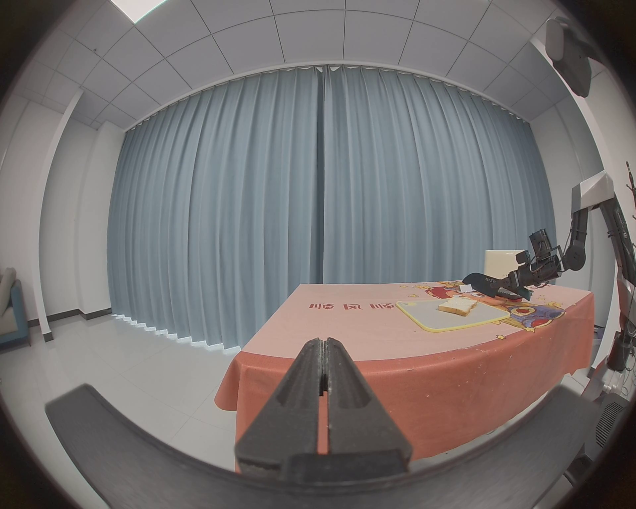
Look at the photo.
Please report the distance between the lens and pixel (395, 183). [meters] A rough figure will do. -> about 1.24 meters
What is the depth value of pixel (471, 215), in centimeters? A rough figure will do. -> about 118 centimeters
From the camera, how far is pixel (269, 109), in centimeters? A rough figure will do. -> about 128 centimeters
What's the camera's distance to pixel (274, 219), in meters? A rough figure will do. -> about 1.30 meters
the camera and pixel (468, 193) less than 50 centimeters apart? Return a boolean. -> false
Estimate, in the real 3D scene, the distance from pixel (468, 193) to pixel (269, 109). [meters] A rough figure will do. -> about 1.97 meters
